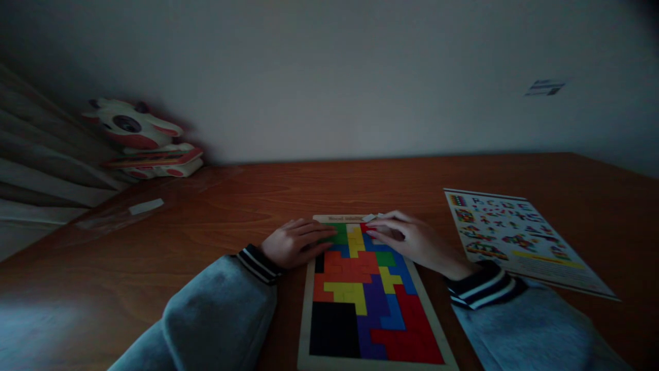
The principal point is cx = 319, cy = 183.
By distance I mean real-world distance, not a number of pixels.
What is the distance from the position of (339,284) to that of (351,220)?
15.2cm

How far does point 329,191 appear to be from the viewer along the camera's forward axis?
436 mm

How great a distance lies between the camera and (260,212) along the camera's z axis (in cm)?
39.4

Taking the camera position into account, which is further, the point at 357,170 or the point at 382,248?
the point at 357,170

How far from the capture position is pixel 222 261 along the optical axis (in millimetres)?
238

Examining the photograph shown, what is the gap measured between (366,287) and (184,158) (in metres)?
0.665

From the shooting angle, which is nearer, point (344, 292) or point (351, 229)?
point (344, 292)

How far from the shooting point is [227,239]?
1.108 ft

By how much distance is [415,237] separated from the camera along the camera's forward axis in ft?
0.796

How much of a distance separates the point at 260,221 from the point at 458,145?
75.1 centimetres

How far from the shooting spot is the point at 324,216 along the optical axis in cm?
36.2

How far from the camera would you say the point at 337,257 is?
0.284 meters

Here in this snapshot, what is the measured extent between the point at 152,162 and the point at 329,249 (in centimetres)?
65.5

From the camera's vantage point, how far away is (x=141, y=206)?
460 millimetres

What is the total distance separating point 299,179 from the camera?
499 mm

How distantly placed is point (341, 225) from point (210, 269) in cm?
23.9

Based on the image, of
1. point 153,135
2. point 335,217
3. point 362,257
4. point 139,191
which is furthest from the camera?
point 139,191

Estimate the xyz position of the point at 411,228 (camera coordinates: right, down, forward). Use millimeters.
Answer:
(146, 95, 251)

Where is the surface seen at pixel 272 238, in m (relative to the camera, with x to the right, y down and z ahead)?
(-0.078, 0.122, 0.267)

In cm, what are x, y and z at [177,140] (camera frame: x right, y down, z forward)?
(-50.3, -19.9, 56.3)

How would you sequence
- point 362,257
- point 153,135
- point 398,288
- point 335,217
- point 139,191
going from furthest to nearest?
point 139,191, point 153,135, point 335,217, point 362,257, point 398,288

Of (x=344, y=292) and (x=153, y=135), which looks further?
(x=153, y=135)

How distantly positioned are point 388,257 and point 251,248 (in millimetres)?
239
